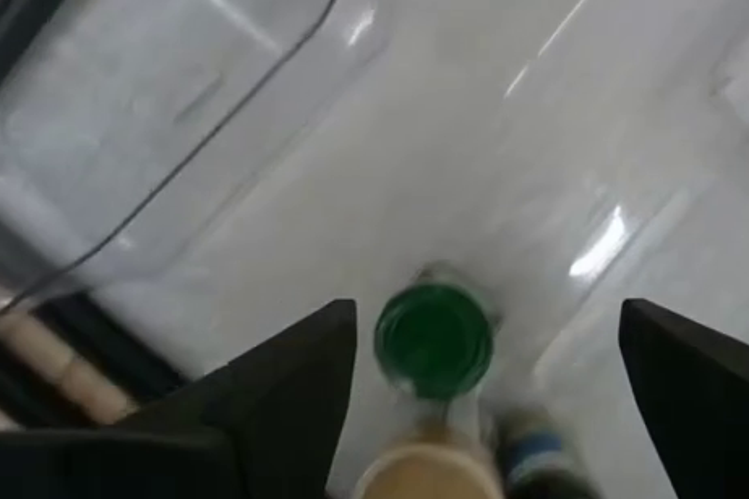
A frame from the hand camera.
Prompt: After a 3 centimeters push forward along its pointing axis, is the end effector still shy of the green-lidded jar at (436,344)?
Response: yep

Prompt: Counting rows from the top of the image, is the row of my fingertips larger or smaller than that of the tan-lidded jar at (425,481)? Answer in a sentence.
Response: The row number is smaller for the fingertips.

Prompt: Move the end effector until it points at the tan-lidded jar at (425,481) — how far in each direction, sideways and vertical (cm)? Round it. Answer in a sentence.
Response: To point right at the tan-lidded jar at (425,481), I need to shift 2 centimeters left and 10 centimeters down.

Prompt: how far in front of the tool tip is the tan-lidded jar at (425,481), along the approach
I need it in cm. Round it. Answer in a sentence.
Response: The forward offset of the tan-lidded jar at (425,481) from the gripper's fingertips along the gripper's axis is 5 centimeters.

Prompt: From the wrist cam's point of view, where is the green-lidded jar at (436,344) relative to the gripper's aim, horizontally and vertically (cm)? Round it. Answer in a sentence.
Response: In the plane at right angles to the fingers, the tool must move to align with the green-lidded jar at (436,344) by 1 centimeter left and 5 centimeters down.

